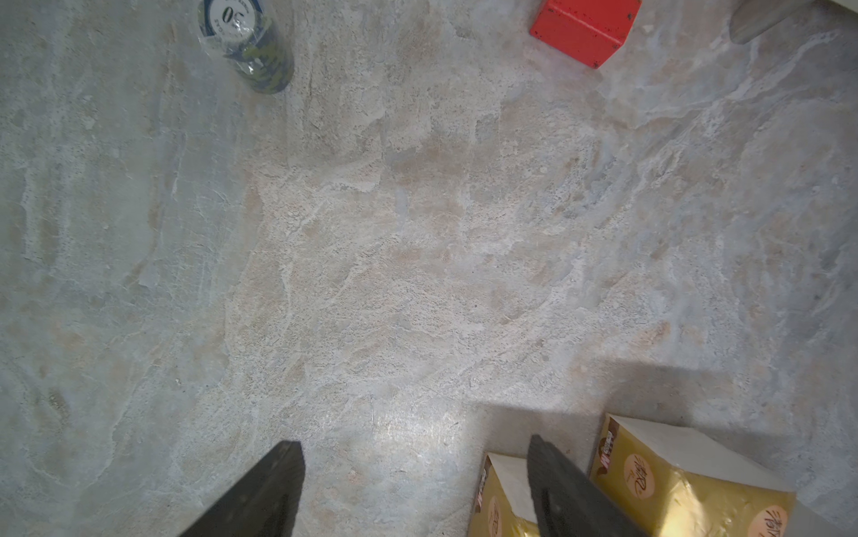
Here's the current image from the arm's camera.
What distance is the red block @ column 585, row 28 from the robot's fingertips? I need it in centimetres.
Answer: 25.3
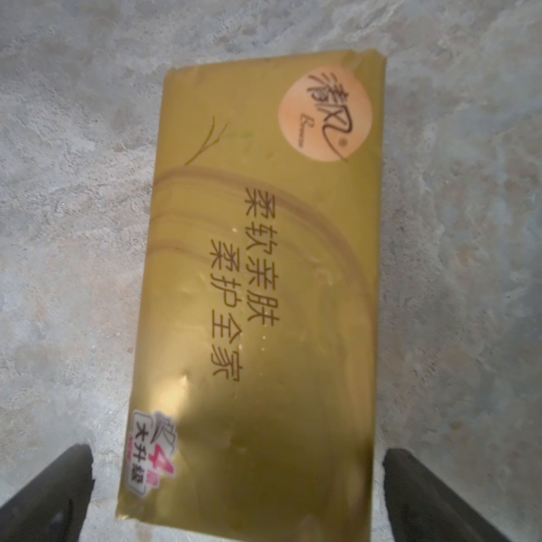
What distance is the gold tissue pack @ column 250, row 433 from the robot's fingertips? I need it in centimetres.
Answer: 0.9
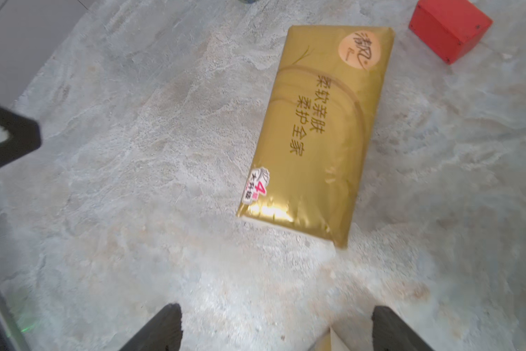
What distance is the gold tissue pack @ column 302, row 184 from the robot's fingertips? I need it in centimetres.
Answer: 8.4
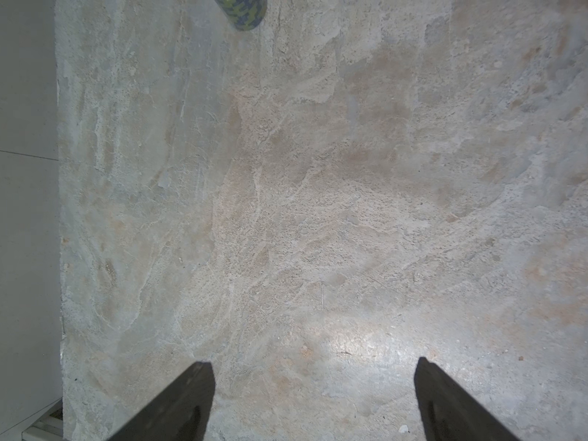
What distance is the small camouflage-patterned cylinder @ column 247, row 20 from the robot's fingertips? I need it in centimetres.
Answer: 25.4
